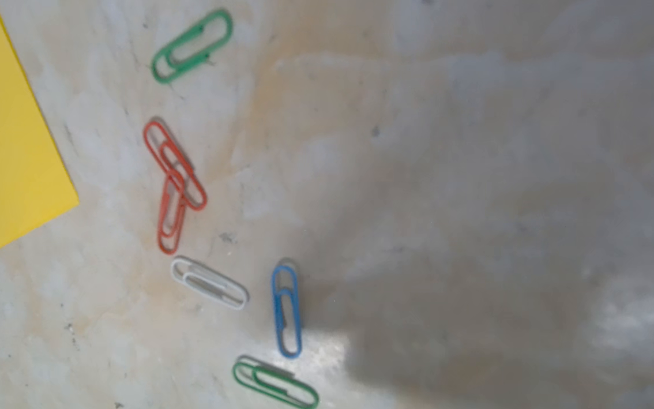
Taking the spot at (566,29) as the reference, how far behind it is the white paperclip at (209,282) in depth in cm? Leave out the unit.
3.6
At what distance from the camera does the green paperclip at (275,383) appear in cm? Leave out the unit.
11.8
how far away is the blue paperclip at (287,311) from the camera in this shot
In cm, please. Leave out the unit.
11.0
Tell me the distance from the camera to the spot at (265,280). In cm, please. Leave out the unit.
11.0
Could you estimate how far the spot at (166,218) is from the camera in cm? Leave out the unit.
11.5
Give me the range from the camera to the spot at (161,164). In cm, please. Leave out the unit.
10.8
From this vantage point, how far off is the spot at (116,162) in cm? Leave out the unit.
11.5
In this picture, how far from the camera is the spot at (141,42) in cm? Leave out the unit.
10.2
